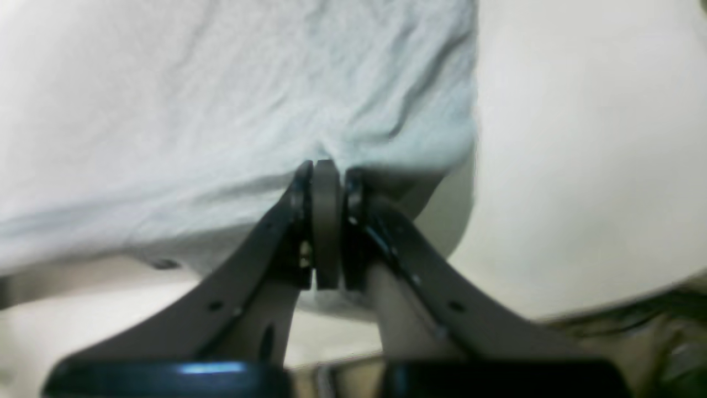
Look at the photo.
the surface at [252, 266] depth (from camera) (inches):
2.7
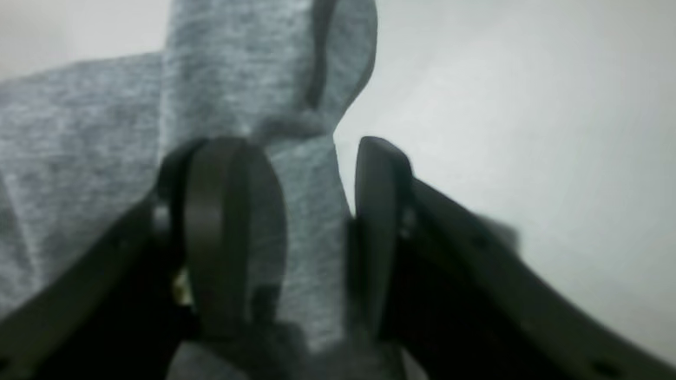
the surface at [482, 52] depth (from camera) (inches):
5.0
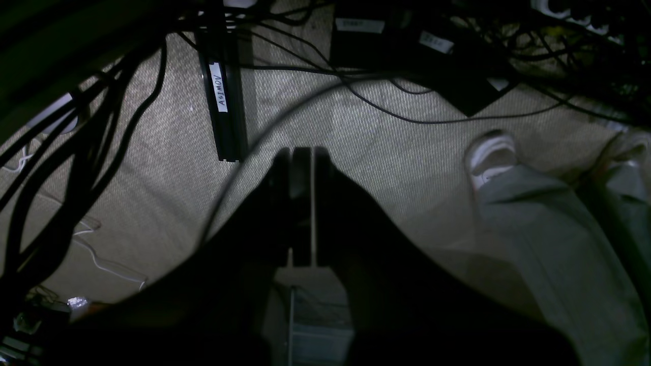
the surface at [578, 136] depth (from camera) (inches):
25.1
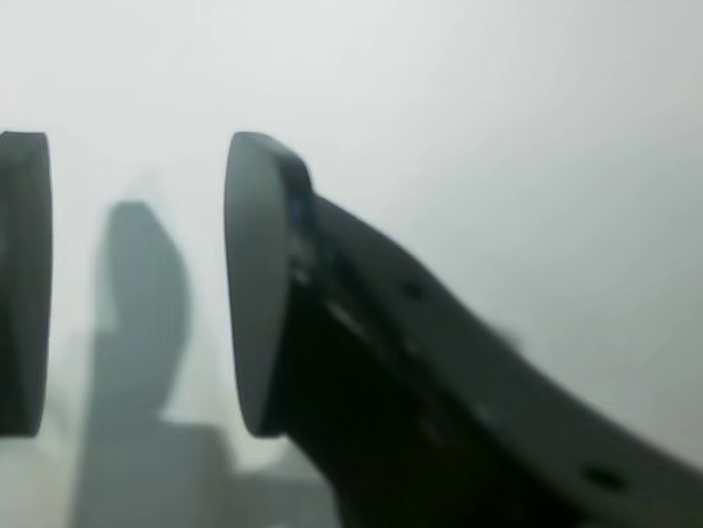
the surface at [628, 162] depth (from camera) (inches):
5.8
